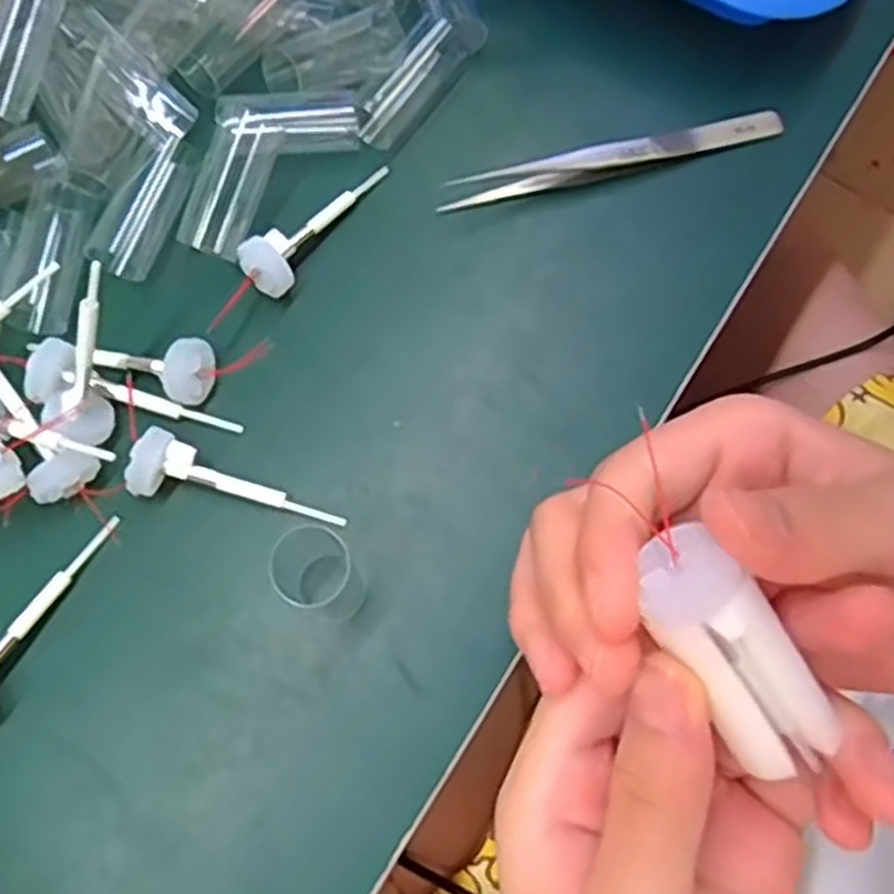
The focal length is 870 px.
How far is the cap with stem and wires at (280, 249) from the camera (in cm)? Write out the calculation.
Opposite edges: (208, 329), (389, 169)
Physical span parallel to the image plane ≈ 8.2 cm
Span in pixels = √((389 - 208)² + (329 - 169)²) = 242 px
Depth = focal length × physical span / span in pixels = 870 × 8.2 / 242 = 29.5 cm
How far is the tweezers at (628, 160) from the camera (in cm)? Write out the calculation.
Opposite edges: (438, 206), (781, 121)
Physical span parallel to the image plane ≈ 12.7 cm
Span in pixels = √((781 - 438)² + (206 - 121)²) = 353 px
Depth = focal length × physical span / span in pixels = 870 × 12.7 / 353 = 31.3 cm
